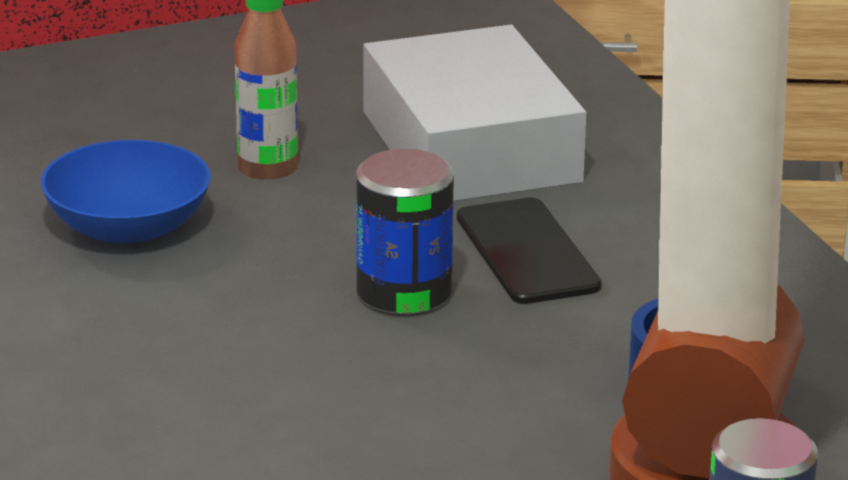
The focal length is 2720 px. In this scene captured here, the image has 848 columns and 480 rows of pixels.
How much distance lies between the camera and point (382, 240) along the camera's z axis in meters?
2.052

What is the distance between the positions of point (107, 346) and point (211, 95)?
0.434 m

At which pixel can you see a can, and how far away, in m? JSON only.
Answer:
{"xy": [404, 231], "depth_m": 2.044}

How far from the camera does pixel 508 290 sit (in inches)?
83.02

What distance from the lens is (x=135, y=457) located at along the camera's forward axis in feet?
6.263

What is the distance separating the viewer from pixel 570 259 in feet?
7.043

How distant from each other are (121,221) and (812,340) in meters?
0.543

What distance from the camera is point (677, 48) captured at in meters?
1.707

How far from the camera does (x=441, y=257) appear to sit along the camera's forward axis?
6.790ft

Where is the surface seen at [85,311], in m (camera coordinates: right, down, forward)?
(-0.259, 0.055, 2.085)

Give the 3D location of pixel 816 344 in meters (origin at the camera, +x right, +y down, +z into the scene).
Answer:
(0.296, 0.079, 2.053)

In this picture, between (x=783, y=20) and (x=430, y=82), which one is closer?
(x=783, y=20)

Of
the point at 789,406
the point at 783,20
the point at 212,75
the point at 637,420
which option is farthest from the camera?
the point at 212,75

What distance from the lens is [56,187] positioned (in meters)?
2.202

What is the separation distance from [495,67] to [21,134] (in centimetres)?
41.3

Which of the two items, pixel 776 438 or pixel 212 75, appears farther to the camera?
pixel 212 75

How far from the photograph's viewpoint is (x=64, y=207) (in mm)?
2140

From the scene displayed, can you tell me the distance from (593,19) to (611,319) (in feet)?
3.831

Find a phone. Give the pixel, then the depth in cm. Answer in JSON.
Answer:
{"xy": [528, 250], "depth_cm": 215.9}
